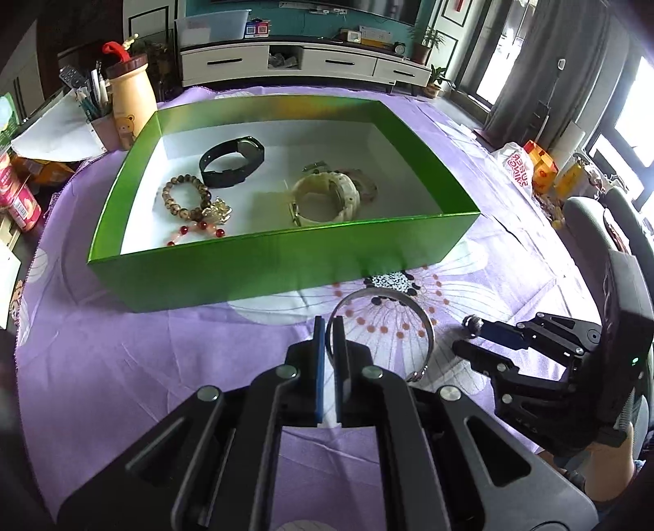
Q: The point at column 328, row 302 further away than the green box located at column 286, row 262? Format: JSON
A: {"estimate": true}
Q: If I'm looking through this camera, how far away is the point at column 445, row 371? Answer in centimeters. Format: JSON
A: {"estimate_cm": 17.1}
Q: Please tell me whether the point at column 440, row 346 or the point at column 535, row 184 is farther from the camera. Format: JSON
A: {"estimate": "point at column 535, row 184"}
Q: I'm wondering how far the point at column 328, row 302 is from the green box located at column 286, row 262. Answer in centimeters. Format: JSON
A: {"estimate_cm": 5.6}
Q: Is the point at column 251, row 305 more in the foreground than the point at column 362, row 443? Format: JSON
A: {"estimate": false}
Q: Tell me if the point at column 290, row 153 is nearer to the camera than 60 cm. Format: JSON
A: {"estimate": true}
